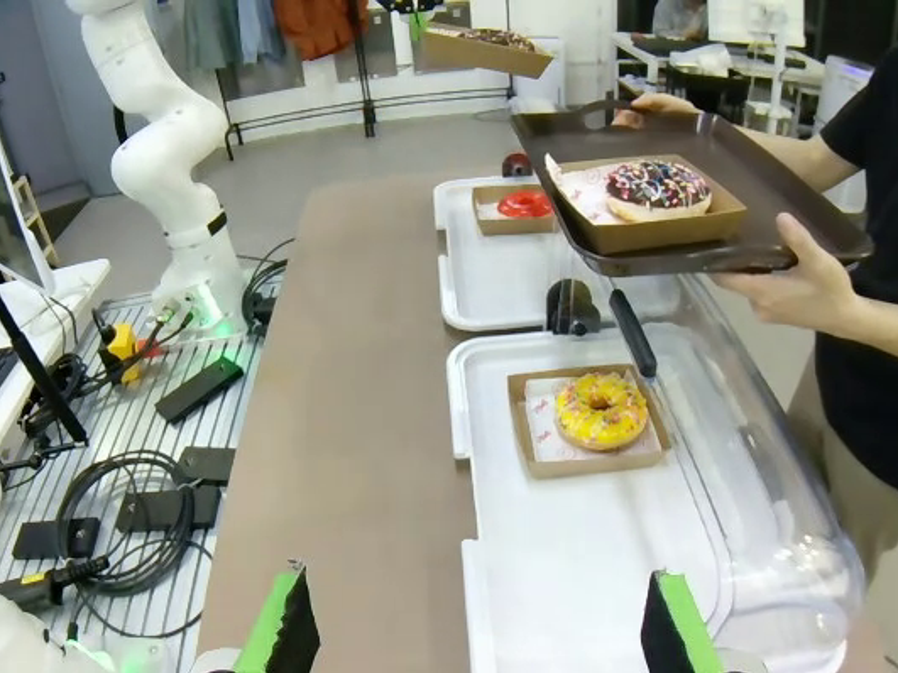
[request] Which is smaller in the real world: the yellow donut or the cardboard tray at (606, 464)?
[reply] yellow donut
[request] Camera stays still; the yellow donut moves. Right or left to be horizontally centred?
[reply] left
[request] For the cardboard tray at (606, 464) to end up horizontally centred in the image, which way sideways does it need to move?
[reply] left
